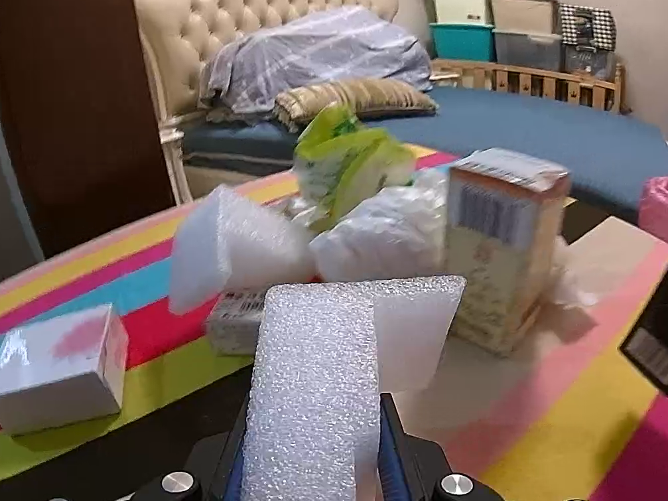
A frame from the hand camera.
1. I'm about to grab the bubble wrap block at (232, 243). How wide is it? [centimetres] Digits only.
7.6
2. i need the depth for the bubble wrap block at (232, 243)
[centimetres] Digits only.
20.8
